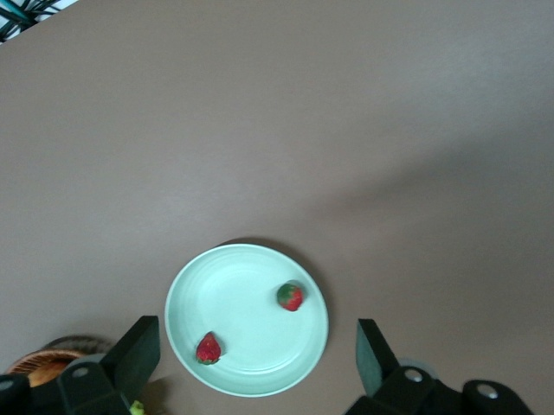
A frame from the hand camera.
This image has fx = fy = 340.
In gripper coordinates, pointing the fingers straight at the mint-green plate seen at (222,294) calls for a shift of 0.062 metres left and 0.065 metres down.
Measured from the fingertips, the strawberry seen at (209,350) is 0.284 metres away.
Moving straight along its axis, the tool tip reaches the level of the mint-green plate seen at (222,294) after 0.252 metres.
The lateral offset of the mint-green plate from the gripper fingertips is 0.062 metres left.
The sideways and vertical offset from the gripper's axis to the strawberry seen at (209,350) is 0.078 metres left and 0.132 metres down.
